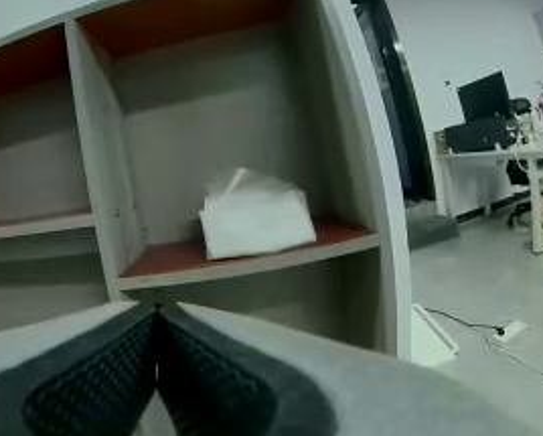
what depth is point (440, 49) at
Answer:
Approximately 332.4 cm.
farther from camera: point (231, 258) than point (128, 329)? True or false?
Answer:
True.
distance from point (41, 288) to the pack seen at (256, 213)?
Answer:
Approximately 35.8 cm.
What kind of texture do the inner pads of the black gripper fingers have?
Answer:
A bumpy, grid-like texture
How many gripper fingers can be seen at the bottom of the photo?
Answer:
There are two gripper fingers.
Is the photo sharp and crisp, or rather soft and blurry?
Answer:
Rather soft and blurry
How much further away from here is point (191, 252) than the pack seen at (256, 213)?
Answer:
Approximately 4.5 cm.
